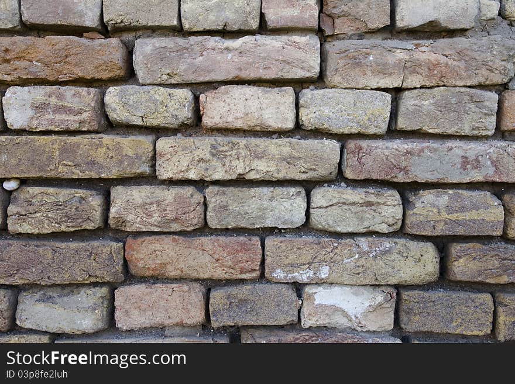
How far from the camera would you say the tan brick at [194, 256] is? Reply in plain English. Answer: Close to 28.7 inches.
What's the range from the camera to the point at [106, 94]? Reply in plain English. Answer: 28.2 inches.
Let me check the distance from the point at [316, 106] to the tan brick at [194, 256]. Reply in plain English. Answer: About 10.4 inches apart.
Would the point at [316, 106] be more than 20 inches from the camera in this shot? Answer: yep
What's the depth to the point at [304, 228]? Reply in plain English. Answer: The camera is 29.1 inches from the point at [304, 228].
